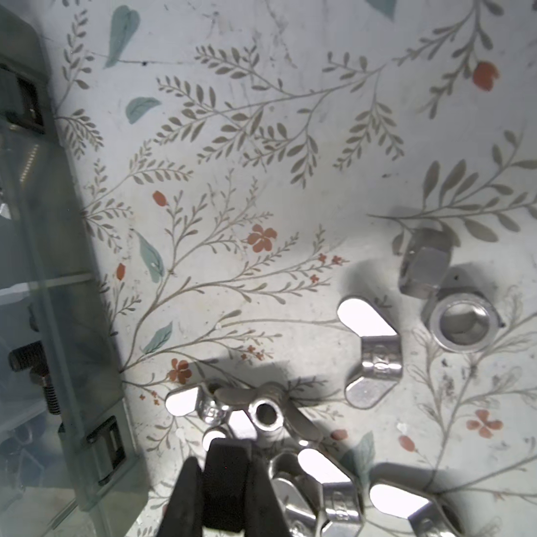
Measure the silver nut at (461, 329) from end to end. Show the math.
True span: about 2.4 cm
Edge pixels: (461, 291), (461, 352)
Apparent span = 352 - 291 = 61 px
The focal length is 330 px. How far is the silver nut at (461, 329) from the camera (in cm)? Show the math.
Depth = focal length * true span / apparent span = 330 * 2.4 / 61 = 13.0 cm
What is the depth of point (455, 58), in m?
0.132
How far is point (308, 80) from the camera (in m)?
0.153
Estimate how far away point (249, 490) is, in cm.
8.1
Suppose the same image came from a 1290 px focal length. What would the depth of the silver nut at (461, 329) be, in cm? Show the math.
Depth = focal length * true span / apparent span = 1290 * 2.4 / 61 = 50.8 cm
